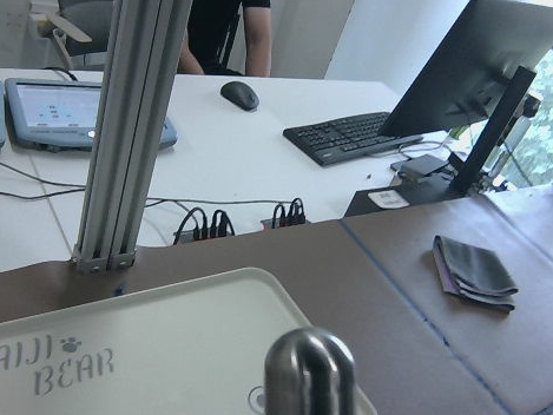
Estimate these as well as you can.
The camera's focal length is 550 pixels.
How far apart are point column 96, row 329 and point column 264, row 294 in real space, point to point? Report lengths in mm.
roughly 201 mm
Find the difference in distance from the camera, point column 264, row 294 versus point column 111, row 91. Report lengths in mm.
Something like 139 mm.
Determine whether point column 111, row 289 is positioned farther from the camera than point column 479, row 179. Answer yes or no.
No
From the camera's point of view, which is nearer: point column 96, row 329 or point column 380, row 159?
Point column 96, row 329, I think.
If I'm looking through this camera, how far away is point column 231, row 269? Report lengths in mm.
Close to 677 mm.
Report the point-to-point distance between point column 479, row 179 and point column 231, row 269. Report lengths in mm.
About 707 mm, straight-line.
